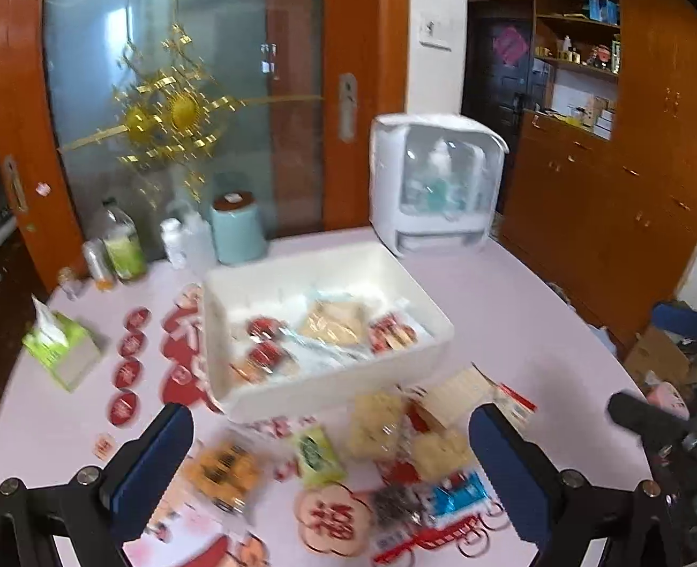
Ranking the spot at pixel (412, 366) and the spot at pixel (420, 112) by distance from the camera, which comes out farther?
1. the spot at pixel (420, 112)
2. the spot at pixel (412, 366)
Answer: 1
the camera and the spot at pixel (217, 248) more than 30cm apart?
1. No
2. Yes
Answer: 2
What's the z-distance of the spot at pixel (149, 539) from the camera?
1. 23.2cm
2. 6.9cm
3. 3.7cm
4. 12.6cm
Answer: 1
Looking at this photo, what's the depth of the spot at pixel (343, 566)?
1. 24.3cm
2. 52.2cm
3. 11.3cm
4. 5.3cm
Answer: 1
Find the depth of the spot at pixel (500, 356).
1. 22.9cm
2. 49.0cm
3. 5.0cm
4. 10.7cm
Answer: 2
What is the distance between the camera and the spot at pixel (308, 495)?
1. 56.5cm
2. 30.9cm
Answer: 2
